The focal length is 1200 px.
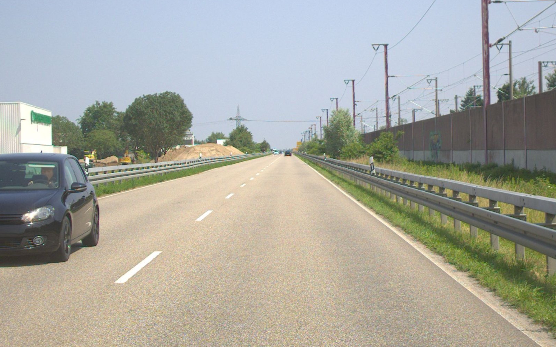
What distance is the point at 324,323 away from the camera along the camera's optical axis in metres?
10.5

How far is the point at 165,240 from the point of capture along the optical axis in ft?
64.4

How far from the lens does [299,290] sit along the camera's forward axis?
13.0 metres

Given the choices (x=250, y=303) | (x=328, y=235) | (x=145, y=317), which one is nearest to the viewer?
(x=145, y=317)

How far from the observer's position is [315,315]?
11.0 meters

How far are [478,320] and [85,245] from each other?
7.97m

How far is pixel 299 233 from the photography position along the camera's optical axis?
2155cm

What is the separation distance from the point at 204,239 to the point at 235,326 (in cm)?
950

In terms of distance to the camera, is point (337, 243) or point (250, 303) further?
point (337, 243)

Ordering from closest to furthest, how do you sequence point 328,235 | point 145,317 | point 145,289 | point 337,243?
point 145,317, point 145,289, point 337,243, point 328,235

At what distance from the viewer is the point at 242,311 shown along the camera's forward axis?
11290 millimetres

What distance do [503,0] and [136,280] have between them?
48.5m

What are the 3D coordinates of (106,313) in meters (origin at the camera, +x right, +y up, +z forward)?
(-1.58, -1.28, 11.07)

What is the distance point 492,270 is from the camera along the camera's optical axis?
1406 cm

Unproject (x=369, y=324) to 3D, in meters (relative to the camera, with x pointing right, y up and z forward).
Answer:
(0.81, -1.32, 10.56)

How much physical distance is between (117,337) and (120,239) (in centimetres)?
1006

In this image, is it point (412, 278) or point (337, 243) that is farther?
point (337, 243)

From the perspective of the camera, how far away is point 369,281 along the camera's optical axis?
1401 centimetres

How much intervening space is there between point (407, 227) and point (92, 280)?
1041cm

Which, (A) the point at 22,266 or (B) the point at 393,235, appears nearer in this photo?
(A) the point at 22,266

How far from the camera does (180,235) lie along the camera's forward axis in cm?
2062

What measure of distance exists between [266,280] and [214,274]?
33.5 inches

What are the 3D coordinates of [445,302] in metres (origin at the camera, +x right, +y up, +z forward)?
(1.69, -1.29, 12.11)
